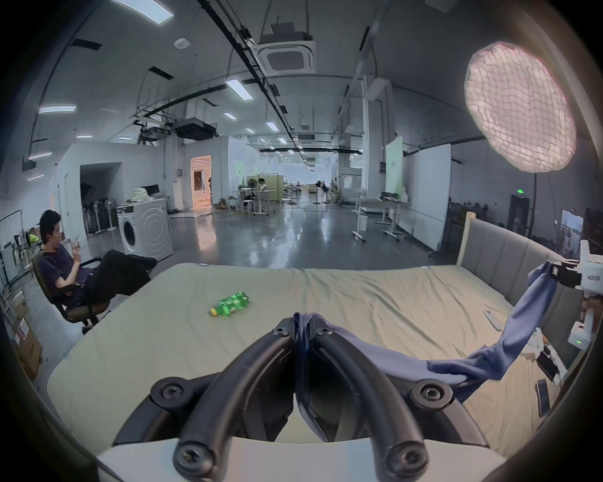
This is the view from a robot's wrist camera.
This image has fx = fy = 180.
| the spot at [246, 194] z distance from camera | 595 centimeters. |
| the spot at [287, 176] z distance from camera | 684 centimeters. |
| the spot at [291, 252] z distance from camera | 261 centimeters. |
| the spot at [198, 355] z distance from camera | 41 centimeters. |
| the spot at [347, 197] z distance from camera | 672 centimeters. |
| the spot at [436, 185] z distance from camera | 233 centimeters. |
